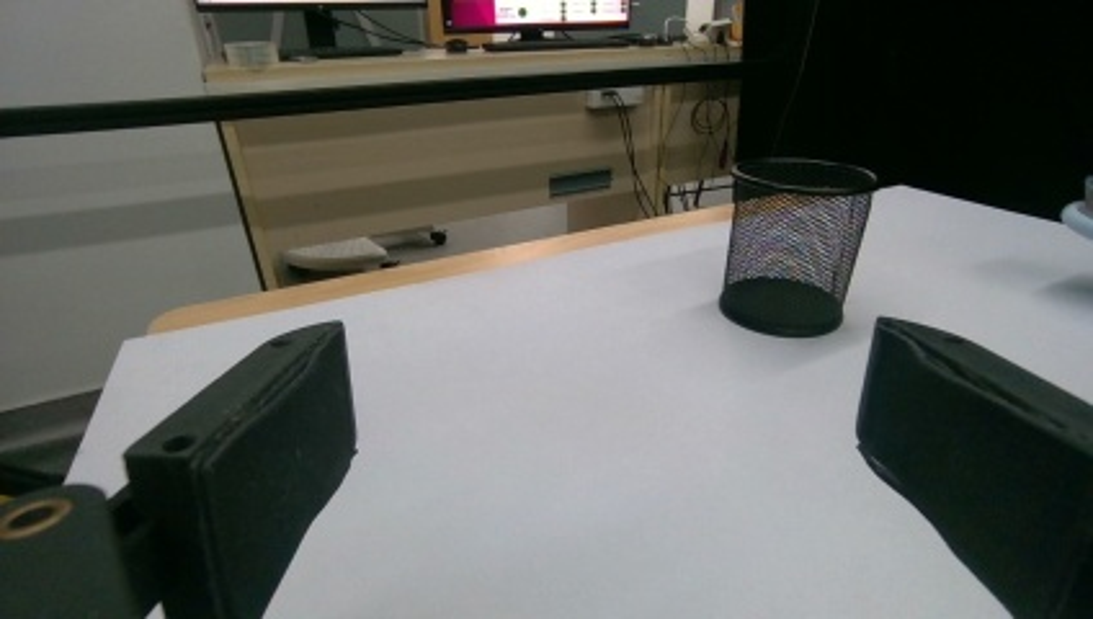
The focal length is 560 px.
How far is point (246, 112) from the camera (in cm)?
97.5
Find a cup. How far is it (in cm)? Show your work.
Position in the image: (802, 199)
Edge pixels: (731, 241), (856, 254)
Apparent span = √((856 − 731)² + (254 − 241)²) = 126 px
Actual span ≈ 7.6 cm
Distance = focal length × actual span / apparent span = 560 × 7.6 / 126 = 33.8 cm
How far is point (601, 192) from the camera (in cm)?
173.2
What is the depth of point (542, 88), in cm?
118.3
